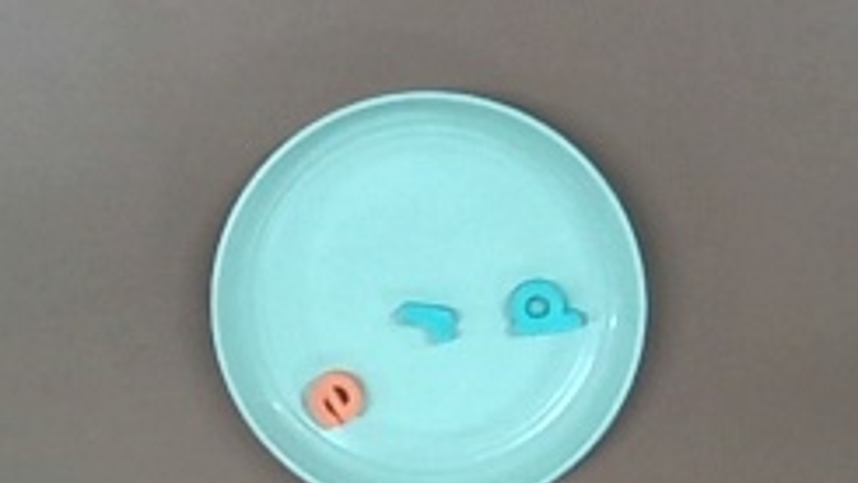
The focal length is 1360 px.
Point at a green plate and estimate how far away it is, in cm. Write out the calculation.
Pixel: (460, 435)
Opposite edges: (211, 306), (646, 306)
Apparent span = 646 − 211 = 435 px
Actual span ≈ 19.9 cm
Depth = focal length × actual span / apparent span = 1360 × 19.9 / 435 = 62.2 cm
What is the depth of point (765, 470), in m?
0.650
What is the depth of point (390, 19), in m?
0.624
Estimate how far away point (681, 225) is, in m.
0.634
